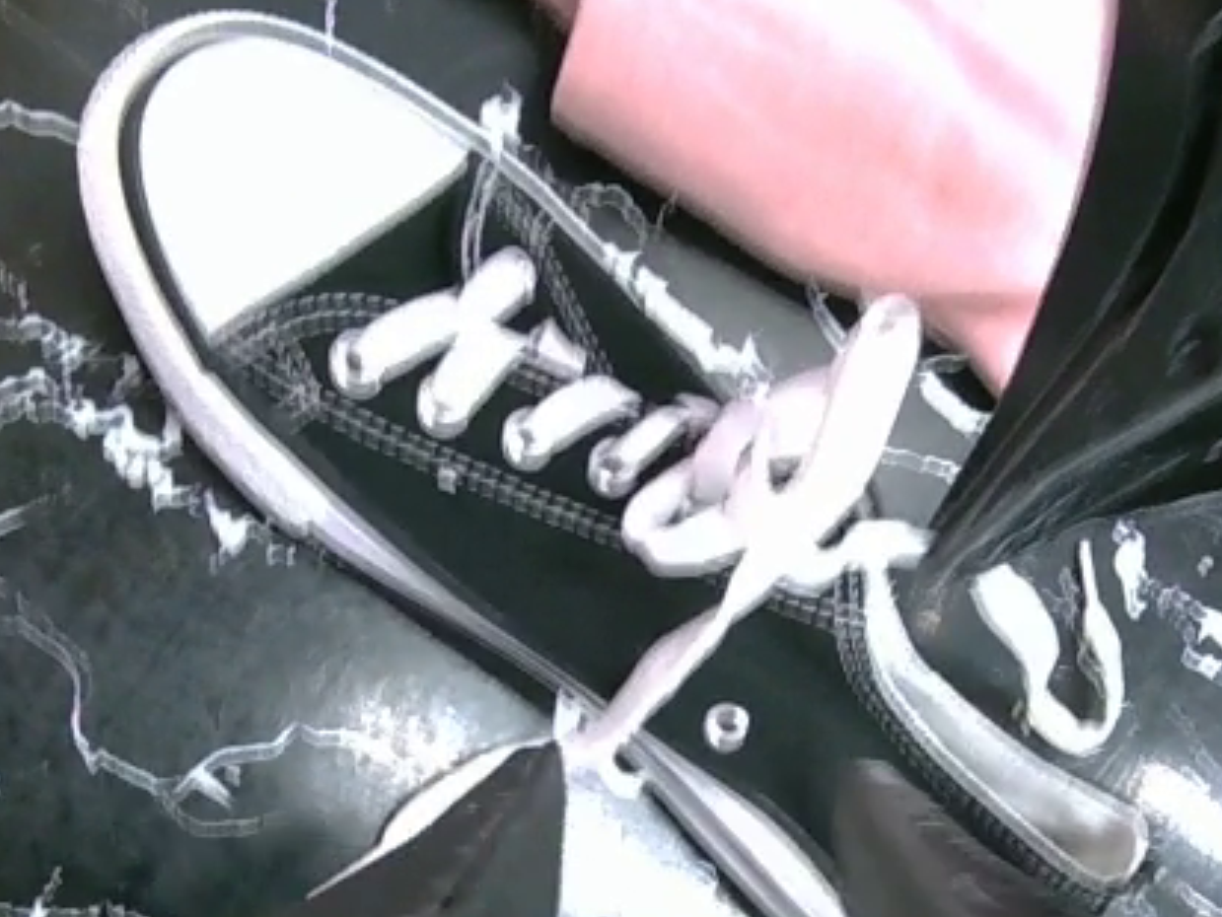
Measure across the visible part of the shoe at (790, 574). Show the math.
Actual size ≈ 24.3 cm
Edge pixels: (137, 45), (1144, 860)
Size in pixels = √((1144 - 137)² + (860 - 45)²) = 1295 px
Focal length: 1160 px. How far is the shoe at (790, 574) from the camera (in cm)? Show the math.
Distance from the camera = focal length × actual size / size in pixels = 1160 × 24.3 / 1295 = 21.8 cm
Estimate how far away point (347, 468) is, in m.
0.217
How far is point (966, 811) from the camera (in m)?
0.235
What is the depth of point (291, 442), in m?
0.215
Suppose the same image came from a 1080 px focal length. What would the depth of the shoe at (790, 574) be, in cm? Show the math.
Distance from the camera = focal length × actual size / size in pixels = 1080 × 24.3 / 1295 = 20.3 cm
